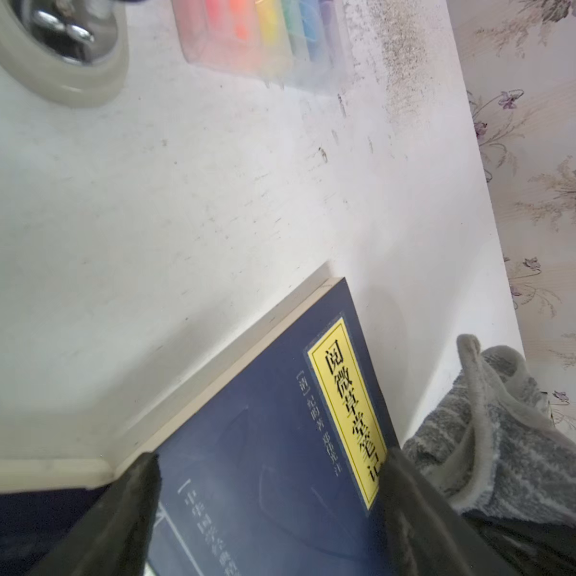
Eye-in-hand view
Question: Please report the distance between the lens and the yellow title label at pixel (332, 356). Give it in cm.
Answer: About 16.1 cm

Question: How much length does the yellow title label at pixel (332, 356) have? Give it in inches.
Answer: About 3.5 in

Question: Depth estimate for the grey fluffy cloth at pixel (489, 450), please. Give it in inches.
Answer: About 6.1 in

